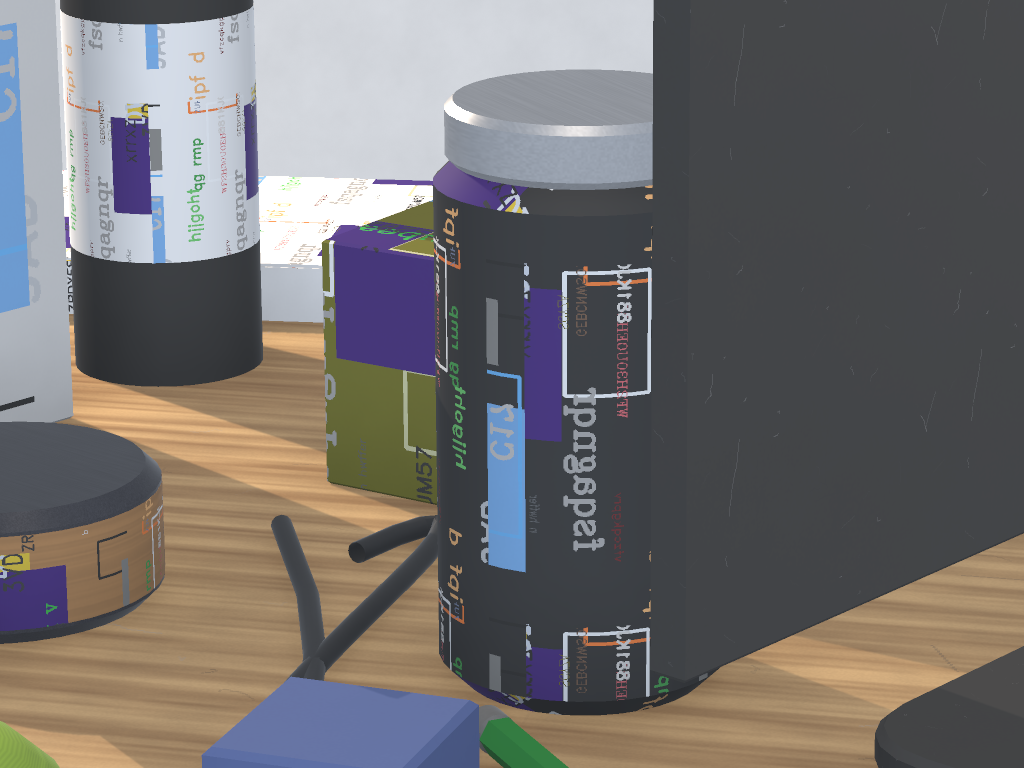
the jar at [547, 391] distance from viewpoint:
84.1 centimetres
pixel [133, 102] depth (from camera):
110.5 centimetres
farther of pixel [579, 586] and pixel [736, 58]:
Pixel [579, 586]
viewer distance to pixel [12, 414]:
108.2 centimetres
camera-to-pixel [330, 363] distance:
102.7 centimetres
